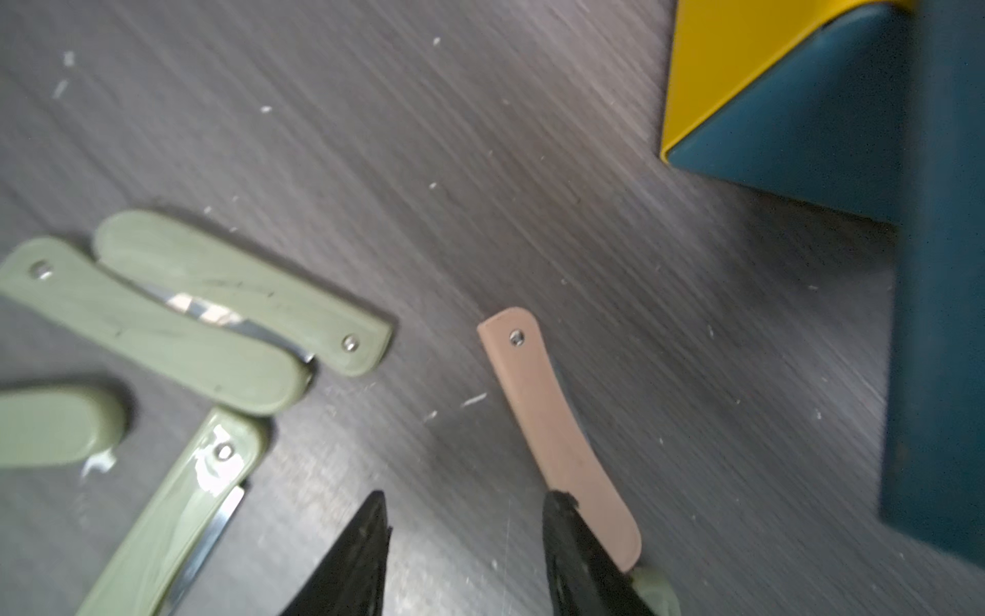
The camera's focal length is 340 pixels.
the pink knife located at (544, 406) offset from the gripper tips along pointing direction ... 4.1 centimetres.
